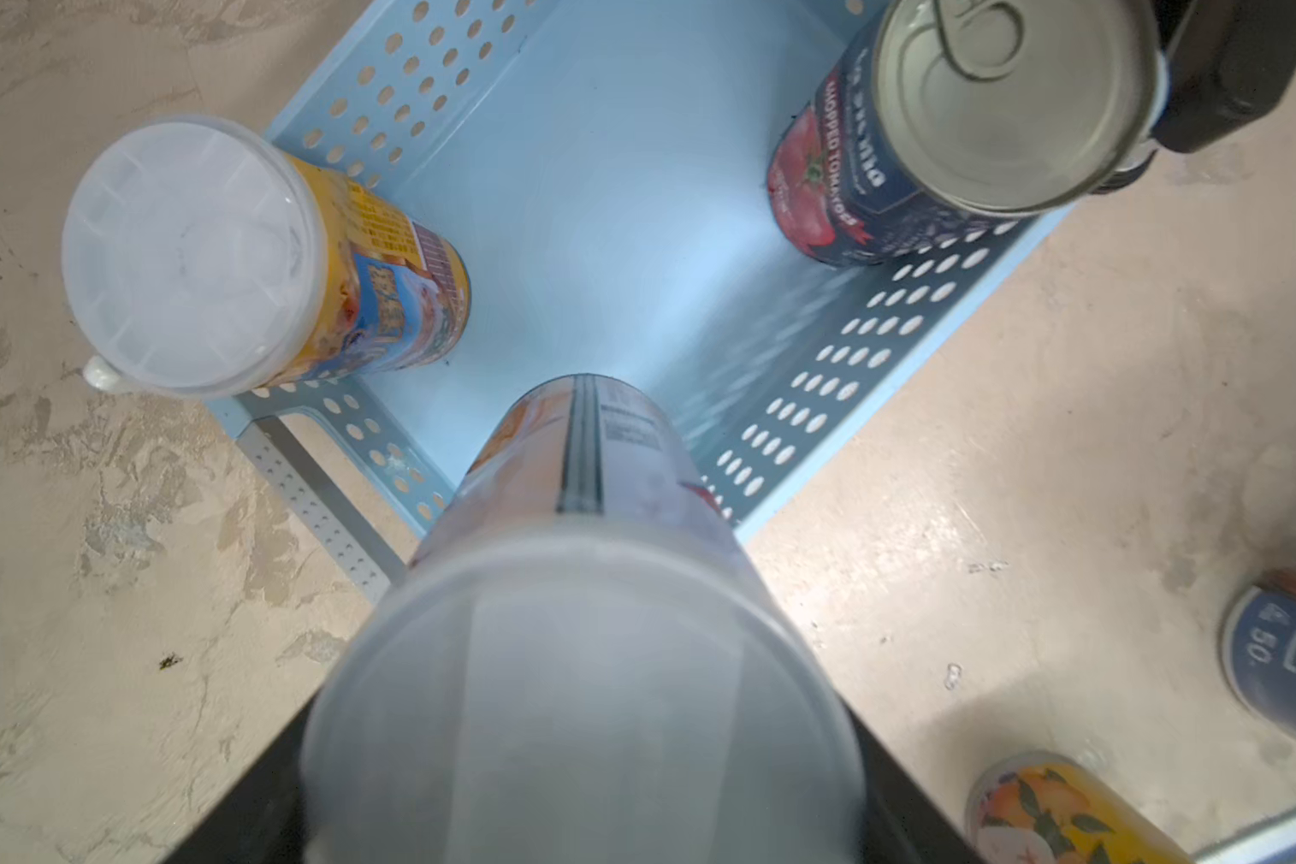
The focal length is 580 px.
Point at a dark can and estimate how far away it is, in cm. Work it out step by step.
Location: (986, 100)
Endpoints: (870, 21), (1059, 204)
Apparent size = √((1059 - 870)² + (204 - 21)²) = 263 px
Actual size ≈ 6.8 cm
Depth = focal length · actual size / apparent size = 580 · 6.8 / 263 = 15.0 cm
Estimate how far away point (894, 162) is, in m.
0.16
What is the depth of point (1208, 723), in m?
0.26
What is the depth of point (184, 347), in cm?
13.5
